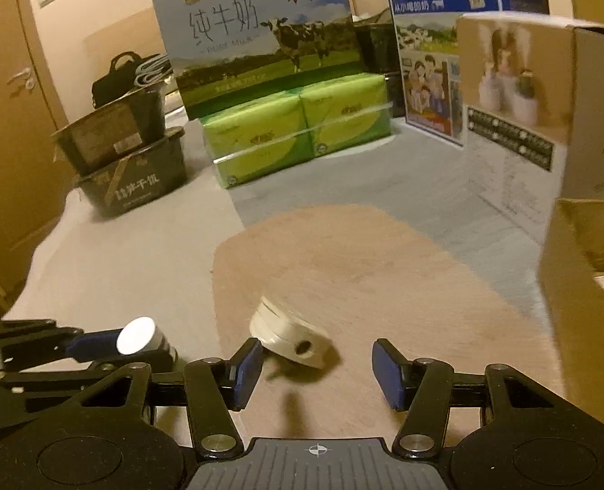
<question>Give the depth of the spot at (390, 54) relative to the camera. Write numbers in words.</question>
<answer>nineteen inches</answer>
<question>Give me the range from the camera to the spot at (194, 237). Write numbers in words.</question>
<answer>fourteen inches</answer>
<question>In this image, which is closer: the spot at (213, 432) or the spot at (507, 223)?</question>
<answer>the spot at (213, 432)</answer>
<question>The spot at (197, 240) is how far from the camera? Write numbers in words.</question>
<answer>fourteen inches</answer>
